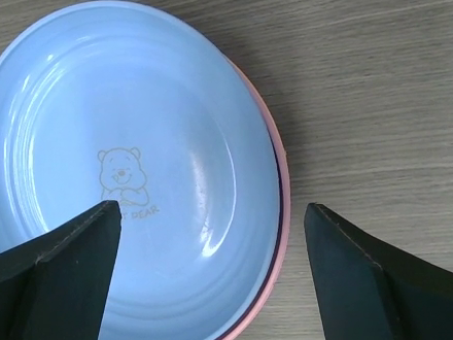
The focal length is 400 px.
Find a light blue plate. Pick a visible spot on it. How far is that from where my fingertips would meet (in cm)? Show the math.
Where the fingertips would meet: at (210, 211), depth: about 14.9 cm
Light blue plate: at (109, 101), depth: about 23.5 cm
Ahead = object depth - fingertip depth = 23.5 - 14.9 = 8.6 cm
Right of the fingertips: about -6.0 cm
Down from the fingertips: about -5.3 cm
Straight-line distance = sqrt(ahead^2 + right^2 + down^2) = sqrt(8.6^2 + (-6.0)^2 + (-5.3)^2) = 11.7 cm
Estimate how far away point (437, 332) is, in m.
0.061
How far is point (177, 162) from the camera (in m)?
0.228
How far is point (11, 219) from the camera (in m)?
0.263
